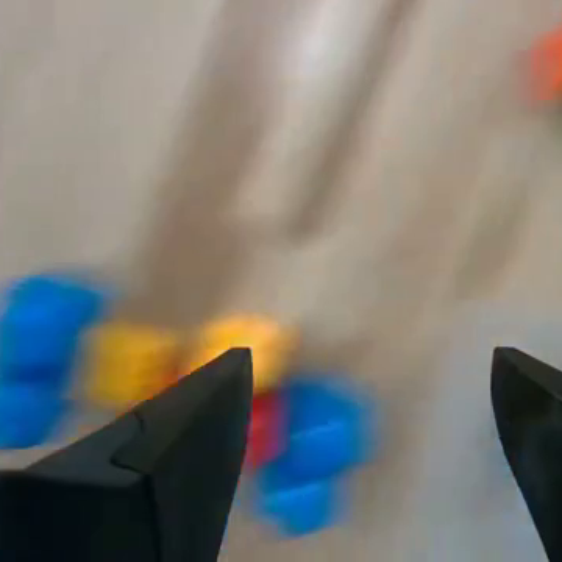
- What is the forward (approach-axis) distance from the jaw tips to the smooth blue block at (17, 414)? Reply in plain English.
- The smooth blue block at (17, 414) is 7 centimetres ahead.
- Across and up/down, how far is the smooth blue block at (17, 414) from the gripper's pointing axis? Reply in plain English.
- The sideways and vertical offset from the gripper's axis to the smooth blue block at (17, 414) is 13 centimetres to the left and 6 centimetres down.
